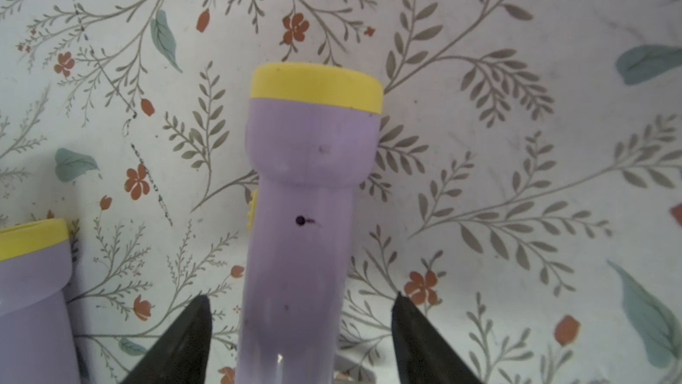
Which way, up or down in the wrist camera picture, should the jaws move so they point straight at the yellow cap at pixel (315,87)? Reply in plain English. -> In my own camera frame, to point at the yellow cap at pixel (315,87) I have to go up.
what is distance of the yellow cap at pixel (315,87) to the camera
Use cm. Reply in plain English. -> Judging by eye, the yellow cap at pixel (315,87) is 8.3 cm from the camera.
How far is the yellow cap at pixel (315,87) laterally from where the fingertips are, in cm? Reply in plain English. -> Laterally, the yellow cap at pixel (315,87) lies away from the gripper tips by 0.3 cm right.
